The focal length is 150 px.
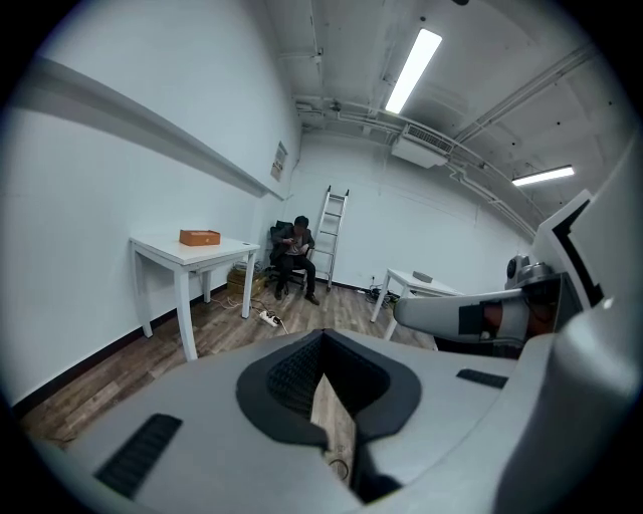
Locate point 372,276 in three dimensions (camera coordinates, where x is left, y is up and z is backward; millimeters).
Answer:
(-1063, -415, -3091)

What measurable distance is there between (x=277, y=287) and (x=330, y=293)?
99.8cm

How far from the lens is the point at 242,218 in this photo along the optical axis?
1920 mm

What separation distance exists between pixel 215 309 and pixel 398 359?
1.86 meters

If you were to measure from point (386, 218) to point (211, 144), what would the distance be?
9.822ft

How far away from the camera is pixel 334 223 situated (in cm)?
294.9

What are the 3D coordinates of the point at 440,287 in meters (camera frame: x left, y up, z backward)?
(-1.313, -0.340, -1.412)

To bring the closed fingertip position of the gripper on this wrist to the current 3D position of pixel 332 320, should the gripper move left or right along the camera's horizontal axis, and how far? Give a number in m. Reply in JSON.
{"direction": "right", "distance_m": 0.123}

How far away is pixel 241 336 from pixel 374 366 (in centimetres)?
149.5

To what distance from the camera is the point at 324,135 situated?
2716mm

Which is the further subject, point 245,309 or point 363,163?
point 363,163

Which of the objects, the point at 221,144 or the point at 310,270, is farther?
the point at 310,270

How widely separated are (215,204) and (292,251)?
1243mm

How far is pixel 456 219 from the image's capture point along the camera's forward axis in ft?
9.24

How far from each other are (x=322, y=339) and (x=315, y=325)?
1742 millimetres

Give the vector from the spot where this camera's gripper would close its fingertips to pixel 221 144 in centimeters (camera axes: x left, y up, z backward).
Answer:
(86.6, 102.3, -86.8)

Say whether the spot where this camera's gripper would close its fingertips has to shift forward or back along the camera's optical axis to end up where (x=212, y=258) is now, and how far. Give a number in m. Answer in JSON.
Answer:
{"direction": "forward", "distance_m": 0.652}

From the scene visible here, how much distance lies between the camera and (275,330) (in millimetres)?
1406

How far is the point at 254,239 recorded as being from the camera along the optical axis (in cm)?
232.5

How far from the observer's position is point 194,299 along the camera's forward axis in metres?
1.30

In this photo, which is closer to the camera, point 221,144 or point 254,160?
point 221,144

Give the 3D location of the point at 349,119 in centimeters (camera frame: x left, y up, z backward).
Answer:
(-49.5, 249.3, -217.3)

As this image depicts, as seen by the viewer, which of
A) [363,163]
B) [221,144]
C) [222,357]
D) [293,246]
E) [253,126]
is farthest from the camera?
[363,163]

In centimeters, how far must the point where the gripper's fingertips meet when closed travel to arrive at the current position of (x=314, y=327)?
168.9

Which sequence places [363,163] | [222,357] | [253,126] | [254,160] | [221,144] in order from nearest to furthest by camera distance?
[222,357] < [221,144] < [253,126] < [254,160] < [363,163]

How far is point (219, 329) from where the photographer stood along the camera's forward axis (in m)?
1.16

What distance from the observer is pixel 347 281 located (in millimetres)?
3132
